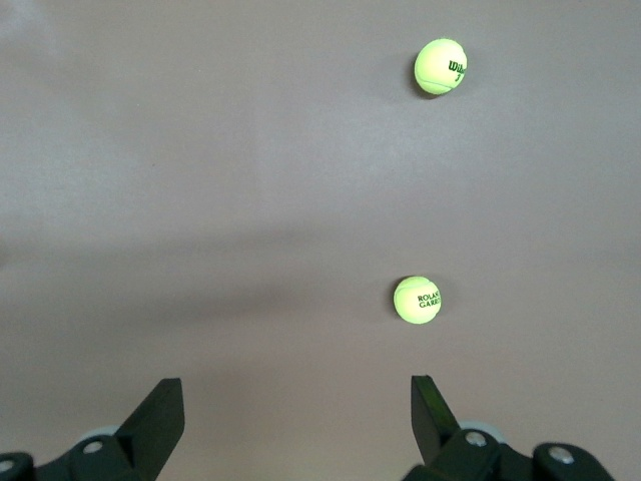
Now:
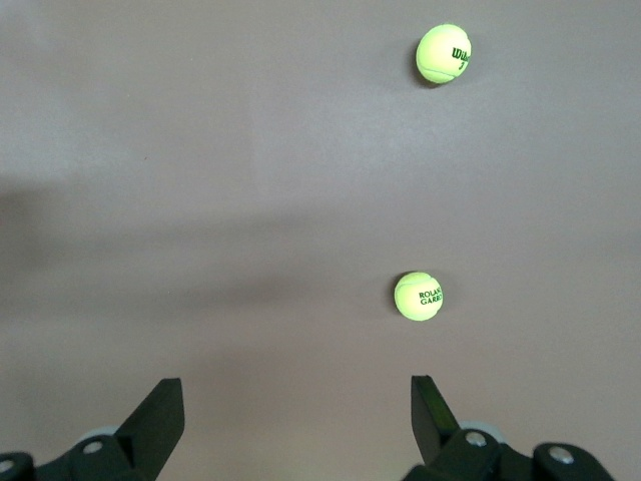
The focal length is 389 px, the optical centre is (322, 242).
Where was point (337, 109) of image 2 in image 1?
[338, 119]
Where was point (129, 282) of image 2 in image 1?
[136, 285]
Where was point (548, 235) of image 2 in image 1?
[543, 241]
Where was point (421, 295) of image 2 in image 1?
[419, 298]
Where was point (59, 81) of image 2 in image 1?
[72, 91]
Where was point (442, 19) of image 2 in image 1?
[439, 33]
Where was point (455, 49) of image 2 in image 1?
[451, 62]
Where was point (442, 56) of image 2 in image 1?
[439, 69]
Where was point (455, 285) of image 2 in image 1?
[453, 288]
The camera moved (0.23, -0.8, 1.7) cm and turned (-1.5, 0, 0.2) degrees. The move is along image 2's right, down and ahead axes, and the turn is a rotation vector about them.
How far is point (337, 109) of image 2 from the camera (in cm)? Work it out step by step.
Same point in image 1: (338, 119)
Lens distortion: small
With the camera's turn undone = (338, 119) rotated by (1.5, 0, -0.2) degrees = (338, 108)
Shift in x = 338 - 337 = 1 px, too small to triangulate
Estimated depth: about 53.7 cm
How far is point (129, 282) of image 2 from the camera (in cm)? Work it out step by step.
Same point in image 1: (136, 285)
Lens distortion: small
With the camera's turn undone = (136, 285) rotated by (1.5, 0, -0.2) degrees = (137, 275)
Shift in x = 137 - 129 = 8 px, too small to triangulate
Estimated depth: about 58.9 cm
